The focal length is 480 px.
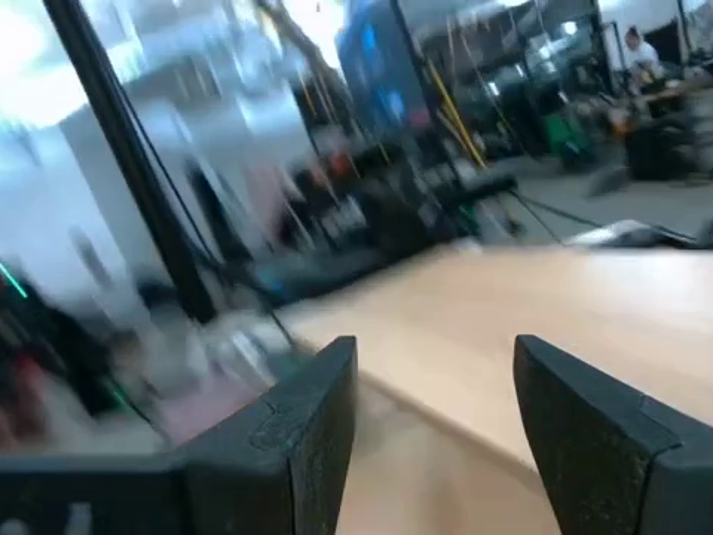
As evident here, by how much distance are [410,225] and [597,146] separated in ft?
16.208

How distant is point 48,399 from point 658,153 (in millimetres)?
4950

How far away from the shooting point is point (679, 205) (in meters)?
3.516

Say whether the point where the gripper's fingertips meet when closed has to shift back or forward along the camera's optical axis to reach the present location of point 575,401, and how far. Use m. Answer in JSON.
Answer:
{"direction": "back", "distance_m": 0.033}

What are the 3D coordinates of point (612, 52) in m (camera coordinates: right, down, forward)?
(2.431, -2.036, 4.394)

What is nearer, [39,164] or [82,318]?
[82,318]

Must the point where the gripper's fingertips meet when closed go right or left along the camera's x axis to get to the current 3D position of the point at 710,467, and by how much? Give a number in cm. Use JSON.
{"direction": "right", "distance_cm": 1.8}

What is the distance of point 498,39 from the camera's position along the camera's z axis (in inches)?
190.60

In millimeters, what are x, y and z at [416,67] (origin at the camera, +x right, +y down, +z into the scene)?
(139, -456, 1099)

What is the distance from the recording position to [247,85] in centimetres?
398.7

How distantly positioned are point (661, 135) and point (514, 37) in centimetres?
173.5

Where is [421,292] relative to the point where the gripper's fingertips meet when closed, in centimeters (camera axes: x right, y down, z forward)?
(3.7, 0.2, 30.6)

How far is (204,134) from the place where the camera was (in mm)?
3998

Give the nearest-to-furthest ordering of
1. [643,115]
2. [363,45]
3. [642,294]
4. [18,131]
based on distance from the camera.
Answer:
[642,294] < [363,45] < [18,131] < [643,115]

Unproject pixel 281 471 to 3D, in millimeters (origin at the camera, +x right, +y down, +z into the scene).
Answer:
(-9, 24, 57)

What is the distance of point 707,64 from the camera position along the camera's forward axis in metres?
3.931

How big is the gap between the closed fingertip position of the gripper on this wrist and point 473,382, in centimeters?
13.7

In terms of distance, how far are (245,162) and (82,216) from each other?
1272 millimetres

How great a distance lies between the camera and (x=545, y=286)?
321mm

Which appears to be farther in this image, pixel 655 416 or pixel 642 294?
pixel 642 294

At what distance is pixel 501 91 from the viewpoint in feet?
16.270

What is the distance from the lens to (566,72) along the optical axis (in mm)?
4694

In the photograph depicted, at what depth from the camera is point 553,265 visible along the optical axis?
0.357 metres

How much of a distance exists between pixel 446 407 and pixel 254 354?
19.06 inches

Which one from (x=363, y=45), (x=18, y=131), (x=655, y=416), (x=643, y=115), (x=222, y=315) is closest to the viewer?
(x=655, y=416)

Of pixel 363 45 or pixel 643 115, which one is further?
pixel 643 115

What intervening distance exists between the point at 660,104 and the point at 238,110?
12.346 feet
